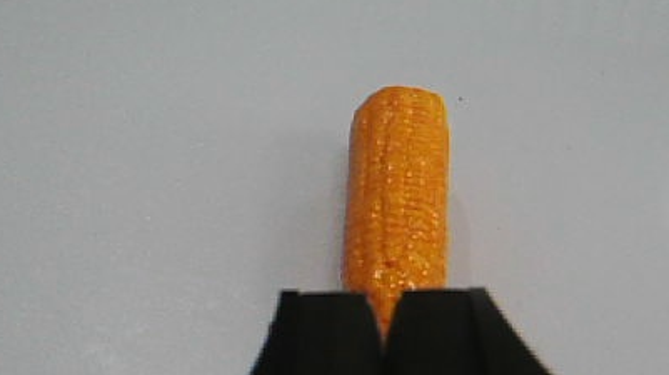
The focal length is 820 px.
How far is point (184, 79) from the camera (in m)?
0.440
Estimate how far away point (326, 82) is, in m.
0.447
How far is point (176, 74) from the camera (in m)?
0.443
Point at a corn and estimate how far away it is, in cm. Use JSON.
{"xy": [397, 175], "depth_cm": 31.7}
